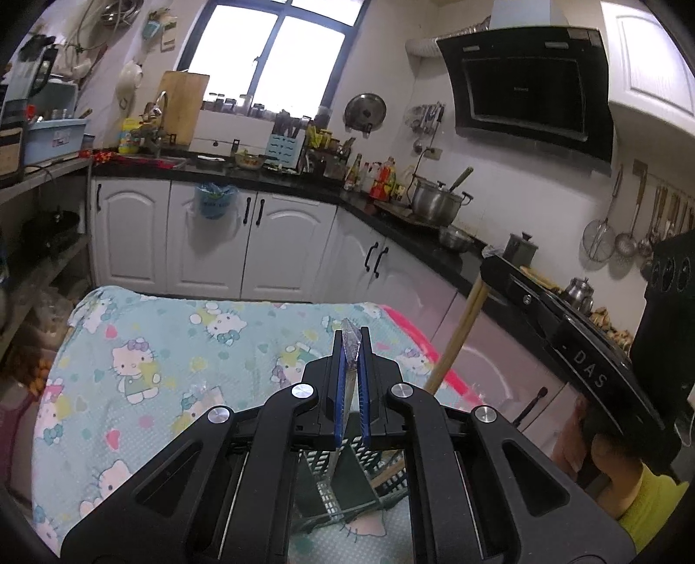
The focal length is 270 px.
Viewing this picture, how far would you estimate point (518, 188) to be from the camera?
1.021m

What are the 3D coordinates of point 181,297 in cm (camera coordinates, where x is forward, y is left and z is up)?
(120.6, 86.6, -11.0)

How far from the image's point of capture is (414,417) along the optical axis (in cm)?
6.6

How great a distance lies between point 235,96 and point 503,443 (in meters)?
1.915

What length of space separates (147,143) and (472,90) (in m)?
1.760

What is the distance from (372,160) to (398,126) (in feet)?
1.143

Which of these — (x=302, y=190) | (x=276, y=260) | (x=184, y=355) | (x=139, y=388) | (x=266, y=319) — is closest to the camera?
(x=139, y=388)

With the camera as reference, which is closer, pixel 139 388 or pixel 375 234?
pixel 139 388

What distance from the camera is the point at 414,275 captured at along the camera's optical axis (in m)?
0.852

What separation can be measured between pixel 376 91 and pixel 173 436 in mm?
2087

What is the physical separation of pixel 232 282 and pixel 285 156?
868 mm

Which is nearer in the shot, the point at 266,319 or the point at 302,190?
the point at 266,319

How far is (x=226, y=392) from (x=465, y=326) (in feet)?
1.135

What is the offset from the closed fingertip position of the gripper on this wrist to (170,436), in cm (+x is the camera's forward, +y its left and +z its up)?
(11.1, 22.7, -17.0)

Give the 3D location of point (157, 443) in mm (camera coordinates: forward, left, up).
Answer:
(223, 238, -209)

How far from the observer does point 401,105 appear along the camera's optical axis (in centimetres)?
167.7

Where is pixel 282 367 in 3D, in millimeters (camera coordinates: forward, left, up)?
(431, 110, -156)

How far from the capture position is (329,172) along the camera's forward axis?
1.633 metres

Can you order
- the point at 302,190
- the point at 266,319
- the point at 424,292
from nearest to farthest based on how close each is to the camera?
the point at 266,319, the point at 424,292, the point at 302,190

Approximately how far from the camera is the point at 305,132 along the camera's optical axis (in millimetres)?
1543

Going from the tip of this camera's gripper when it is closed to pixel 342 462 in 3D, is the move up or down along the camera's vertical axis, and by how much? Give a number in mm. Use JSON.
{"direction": "down", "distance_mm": 159}

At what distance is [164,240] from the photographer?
40.35 inches

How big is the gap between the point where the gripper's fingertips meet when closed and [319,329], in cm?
44.4

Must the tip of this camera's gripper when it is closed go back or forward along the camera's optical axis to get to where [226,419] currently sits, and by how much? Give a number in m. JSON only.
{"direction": "back", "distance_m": 0.067}

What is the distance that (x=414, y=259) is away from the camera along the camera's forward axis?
851 millimetres

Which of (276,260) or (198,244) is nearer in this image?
(198,244)

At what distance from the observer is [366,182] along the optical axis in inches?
65.17
